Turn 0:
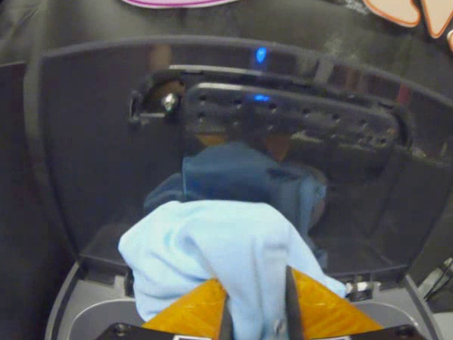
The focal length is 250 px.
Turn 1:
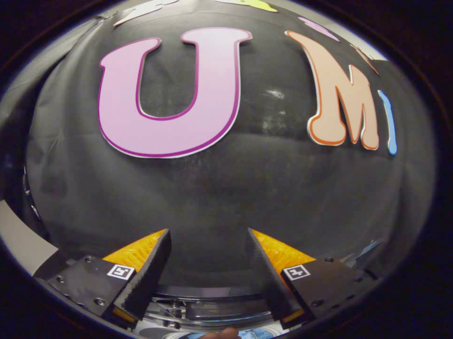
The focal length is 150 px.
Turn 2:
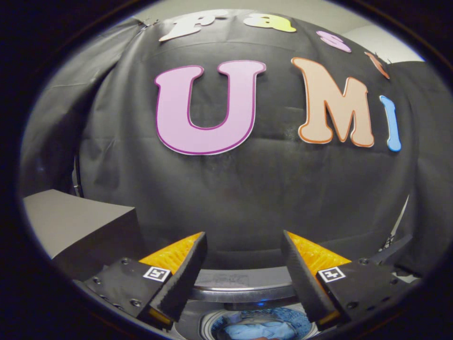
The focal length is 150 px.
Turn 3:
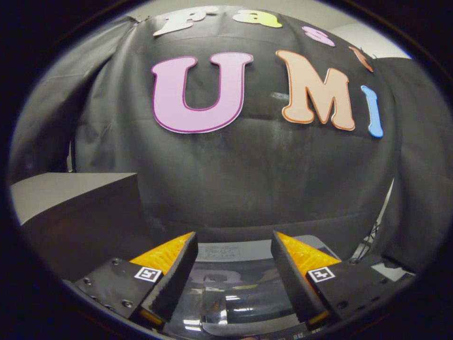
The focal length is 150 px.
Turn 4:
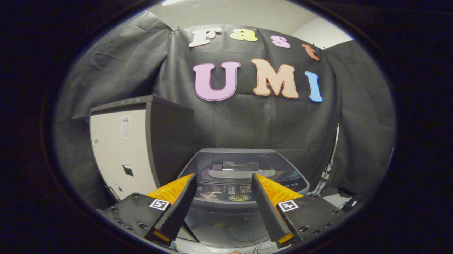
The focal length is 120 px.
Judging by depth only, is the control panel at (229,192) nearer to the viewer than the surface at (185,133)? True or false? True.
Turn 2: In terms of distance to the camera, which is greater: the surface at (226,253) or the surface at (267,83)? The surface at (226,253).
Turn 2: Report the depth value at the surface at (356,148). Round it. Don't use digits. Thirteen inches.
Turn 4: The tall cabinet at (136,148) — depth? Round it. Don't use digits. Eight inches.
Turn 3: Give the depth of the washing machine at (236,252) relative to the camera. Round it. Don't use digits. Twelve inches.
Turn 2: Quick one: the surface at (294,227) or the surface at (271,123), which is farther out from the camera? The surface at (294,227).
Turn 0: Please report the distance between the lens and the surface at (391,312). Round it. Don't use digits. Seven inches.
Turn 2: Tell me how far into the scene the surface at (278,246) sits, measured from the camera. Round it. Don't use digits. Sixteen inches.
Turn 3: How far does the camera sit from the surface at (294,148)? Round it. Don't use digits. Sixteen inches.
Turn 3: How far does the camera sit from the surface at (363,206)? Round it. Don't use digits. Nineteen inches.
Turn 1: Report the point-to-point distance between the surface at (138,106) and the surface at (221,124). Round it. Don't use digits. Five inches.
